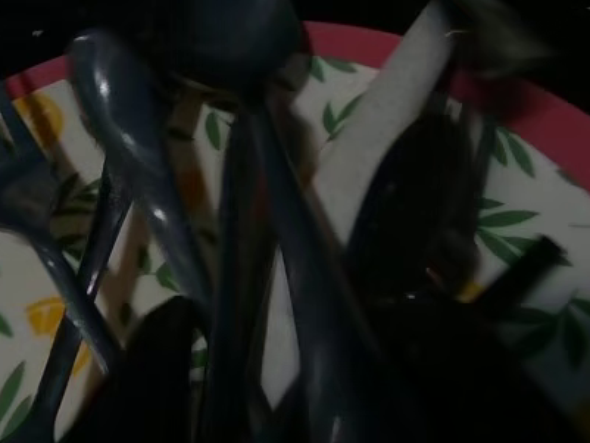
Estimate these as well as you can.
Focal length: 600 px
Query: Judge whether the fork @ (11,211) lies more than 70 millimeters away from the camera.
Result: Yes.
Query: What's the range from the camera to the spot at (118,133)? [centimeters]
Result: 12.7 centimeters.
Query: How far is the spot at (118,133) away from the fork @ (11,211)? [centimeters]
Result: 2.8 centimeters.
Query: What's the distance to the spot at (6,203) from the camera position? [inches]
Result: 4.9 inches.
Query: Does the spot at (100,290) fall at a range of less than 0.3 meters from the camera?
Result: Yes.
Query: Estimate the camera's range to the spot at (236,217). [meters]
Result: 0.121 meters.
